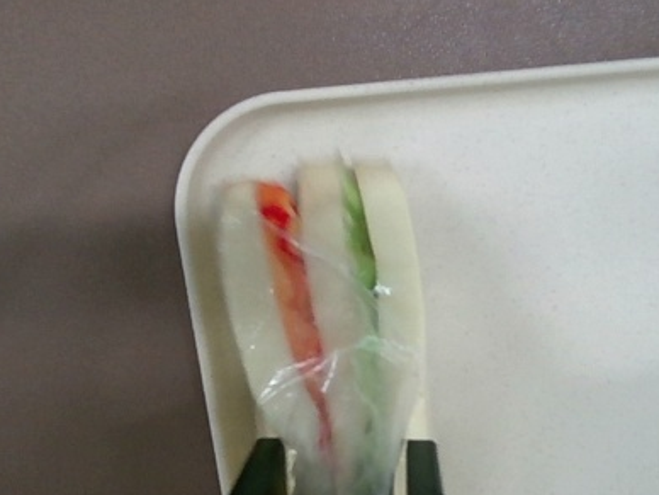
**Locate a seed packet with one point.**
not in view

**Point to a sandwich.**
(326, 341)

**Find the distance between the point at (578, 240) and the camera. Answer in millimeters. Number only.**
196

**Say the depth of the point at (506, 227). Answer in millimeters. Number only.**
197

